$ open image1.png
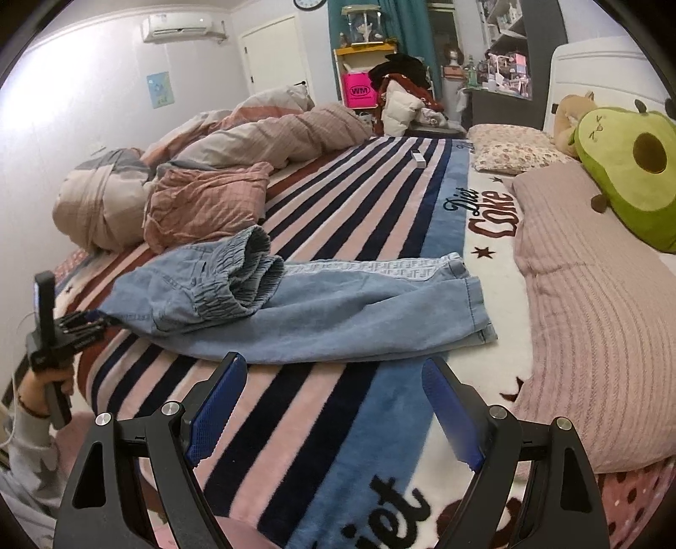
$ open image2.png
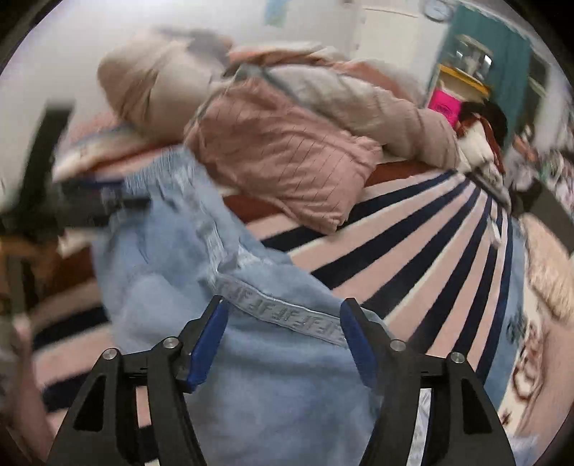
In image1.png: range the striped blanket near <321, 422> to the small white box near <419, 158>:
79.2cm.
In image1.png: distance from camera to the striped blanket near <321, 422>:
21.4cm.
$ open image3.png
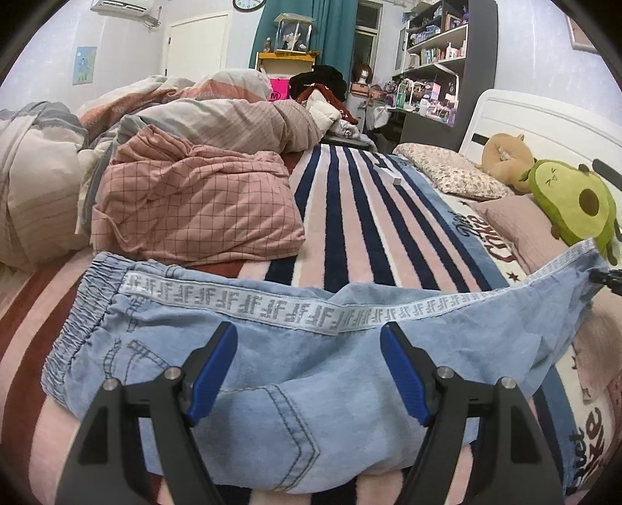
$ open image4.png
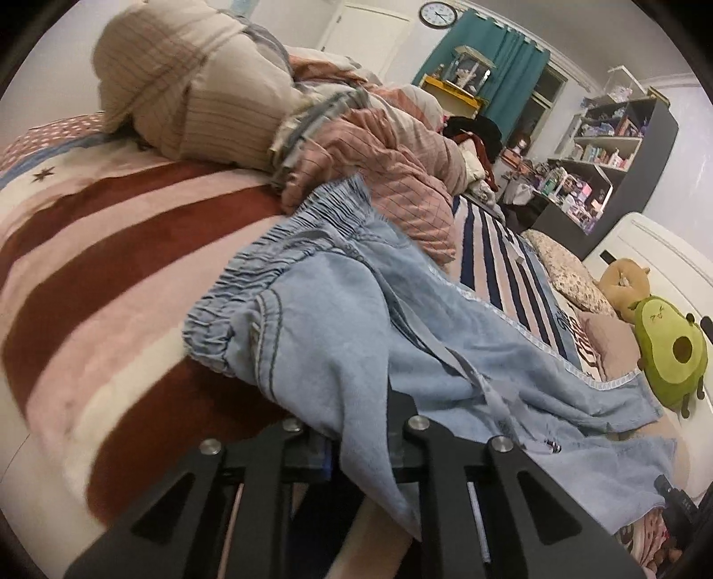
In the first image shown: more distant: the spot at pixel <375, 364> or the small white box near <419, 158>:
The small white box near <419, 158>.
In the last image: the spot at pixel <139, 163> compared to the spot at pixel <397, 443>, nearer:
The spot at pixel <397, 443>.
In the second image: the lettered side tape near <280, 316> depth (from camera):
14.1cm.
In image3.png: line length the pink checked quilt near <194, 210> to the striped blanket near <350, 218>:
29.4cm.
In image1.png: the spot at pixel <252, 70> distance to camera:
247.7cm.
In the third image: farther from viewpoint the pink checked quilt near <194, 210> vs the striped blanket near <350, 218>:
The striped blanket.
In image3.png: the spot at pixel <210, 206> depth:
27.4cm.
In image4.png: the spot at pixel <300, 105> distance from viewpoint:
32.9cm.
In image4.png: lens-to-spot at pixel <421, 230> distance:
40.0cm.
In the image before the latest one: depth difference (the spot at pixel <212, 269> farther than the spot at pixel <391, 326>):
17.1cm.
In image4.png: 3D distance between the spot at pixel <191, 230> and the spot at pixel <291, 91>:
27.4cm.
